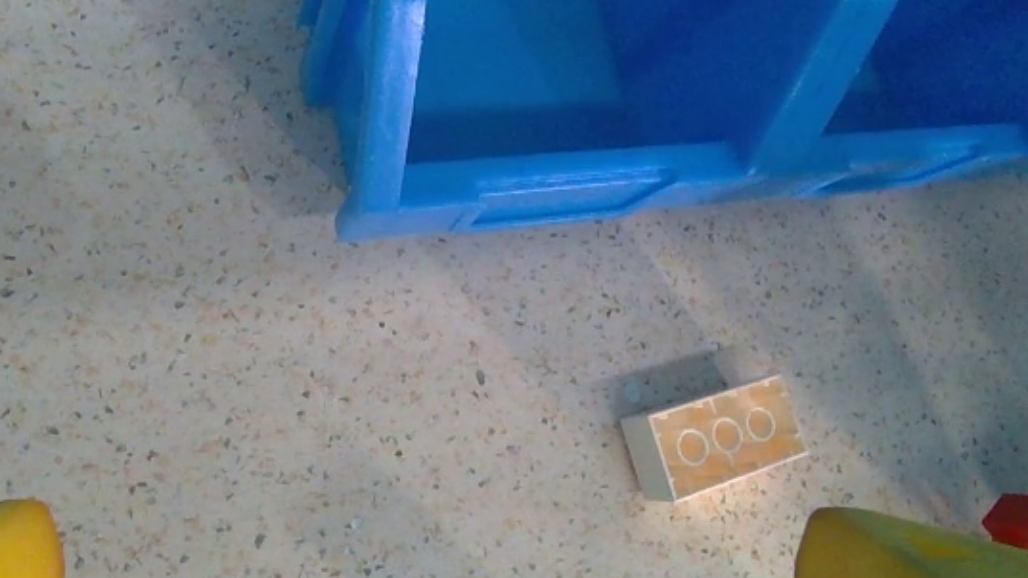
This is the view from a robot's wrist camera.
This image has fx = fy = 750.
**Express, in the camera's frame, the shift needed to bring the bright blue plastic bin at x=579, y=16 to the location of the cream studded plastic brick at x=693, y=446: left/right, up/down, forward/back. I need it in inches. Use signs: + is right and up and forward.**
+1.2, -6.9, -2.2

**Is a finger opening of 2 inches wide enough for the cream studded plastic brick at x=693, y=446?**
yes

